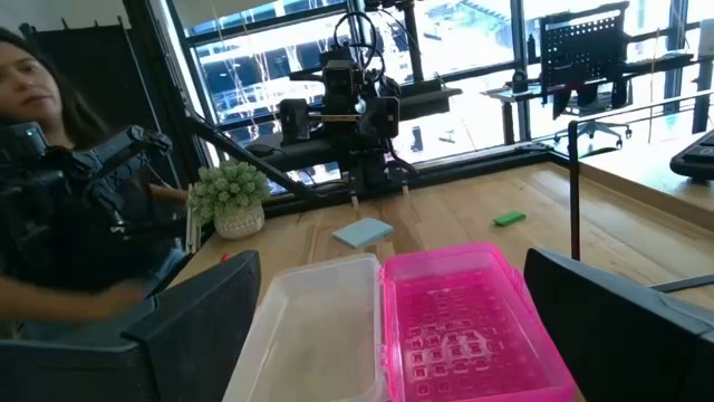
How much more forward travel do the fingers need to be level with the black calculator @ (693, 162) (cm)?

About 11.6 cm.

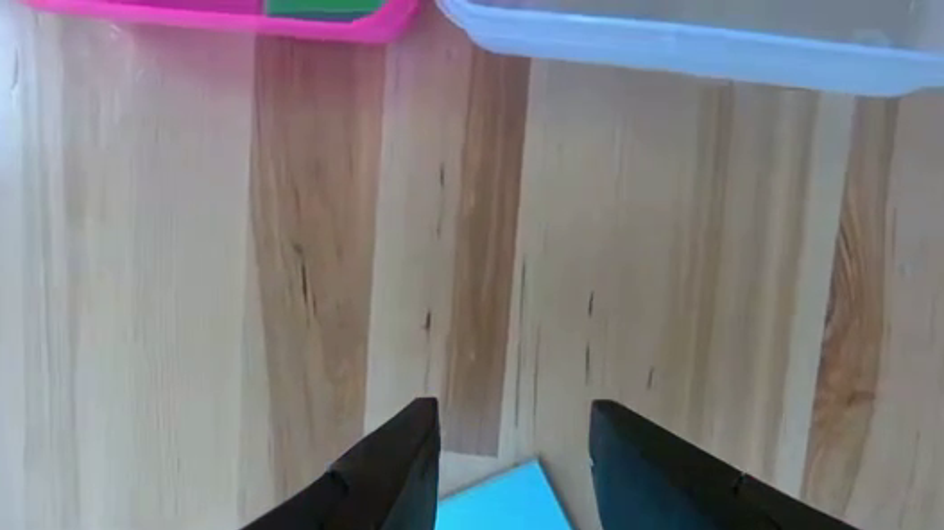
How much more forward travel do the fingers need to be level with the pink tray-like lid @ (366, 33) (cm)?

About 8.1 cm.

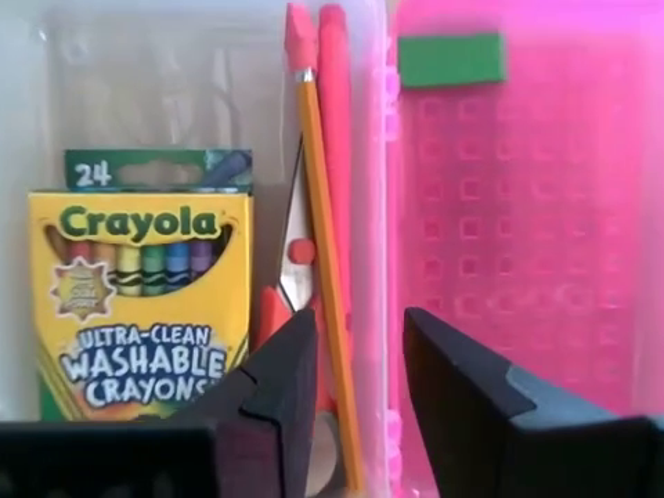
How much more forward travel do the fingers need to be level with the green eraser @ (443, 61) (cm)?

About 10.3 cm.

